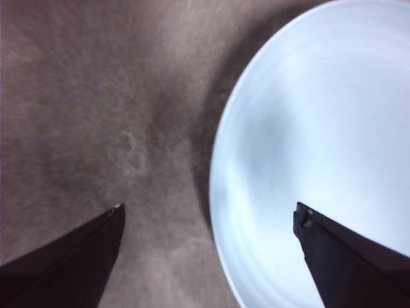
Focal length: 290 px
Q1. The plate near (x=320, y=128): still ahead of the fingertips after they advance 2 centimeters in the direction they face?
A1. Yes.

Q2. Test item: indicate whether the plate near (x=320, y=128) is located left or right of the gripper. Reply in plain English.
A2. Relative to the gripper, the plate near (x=320, y=128) is on the right.

